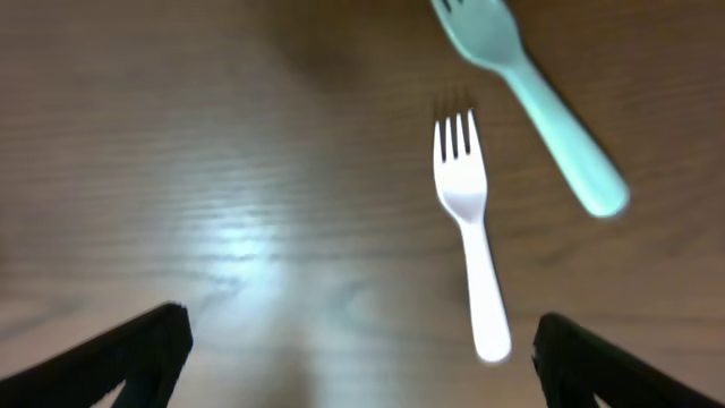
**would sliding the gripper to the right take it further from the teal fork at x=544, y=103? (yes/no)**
No.

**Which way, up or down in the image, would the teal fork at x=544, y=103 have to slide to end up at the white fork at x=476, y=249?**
Down.

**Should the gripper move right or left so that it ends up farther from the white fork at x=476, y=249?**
Left.

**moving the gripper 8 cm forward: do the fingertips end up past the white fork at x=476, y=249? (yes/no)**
No.

